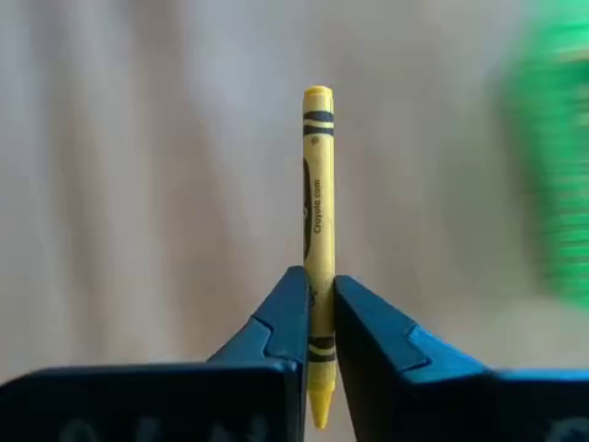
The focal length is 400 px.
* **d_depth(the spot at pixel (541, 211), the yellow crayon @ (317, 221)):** 11.3 centimeters
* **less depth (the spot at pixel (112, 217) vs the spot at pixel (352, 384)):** the spot at pixel (352, 384)
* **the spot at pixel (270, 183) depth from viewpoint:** 20.3 centimeters
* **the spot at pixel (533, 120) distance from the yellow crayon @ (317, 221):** 17.1 centimeters
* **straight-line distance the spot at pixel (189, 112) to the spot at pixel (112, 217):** 6.7 centimeters
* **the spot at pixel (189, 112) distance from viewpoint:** 20.6 centimeters
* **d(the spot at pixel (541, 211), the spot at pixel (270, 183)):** 14.2 centimeters
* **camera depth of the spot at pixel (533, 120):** 20.6 centimeters
